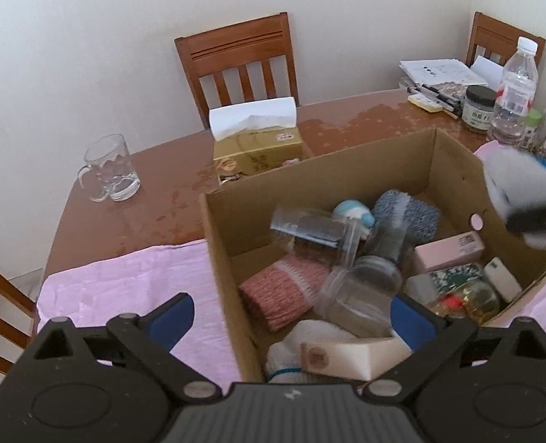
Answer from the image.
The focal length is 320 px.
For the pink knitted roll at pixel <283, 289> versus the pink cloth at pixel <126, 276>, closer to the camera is the pink knitted roll.
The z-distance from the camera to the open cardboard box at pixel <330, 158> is 32.0 cm.
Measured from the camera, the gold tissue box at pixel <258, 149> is 43.9 cm away.
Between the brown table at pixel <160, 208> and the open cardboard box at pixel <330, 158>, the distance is 28.2 cm.
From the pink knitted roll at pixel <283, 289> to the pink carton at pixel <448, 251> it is 17.3 cm.
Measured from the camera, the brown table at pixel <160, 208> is 47.1 cm away.
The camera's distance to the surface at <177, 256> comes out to 38.9 cm.
